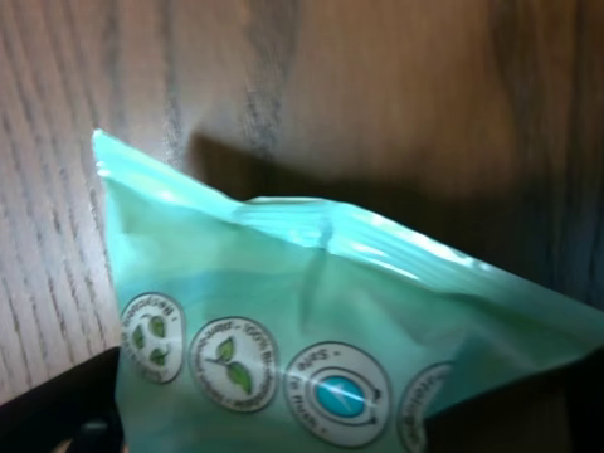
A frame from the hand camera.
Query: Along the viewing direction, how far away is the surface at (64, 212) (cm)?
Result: The surface at (64, 212) sits about 9.9 centimetres away.
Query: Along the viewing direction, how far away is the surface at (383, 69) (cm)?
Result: The surface at (383, 69) sits about 8.4 centimetres away.
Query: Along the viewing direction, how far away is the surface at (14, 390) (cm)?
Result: The surface at (14, 390) sits about 11.1 centimetres away.
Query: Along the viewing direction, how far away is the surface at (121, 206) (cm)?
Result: The surface at (121, 206) sits about 7.2 centimetres away.
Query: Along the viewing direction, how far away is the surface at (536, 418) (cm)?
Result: The surface at (536, 418) sits about 9.6 centimetres away.
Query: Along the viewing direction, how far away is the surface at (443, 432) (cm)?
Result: The surface at (443, 432) sits about 10.0 centimetres away.
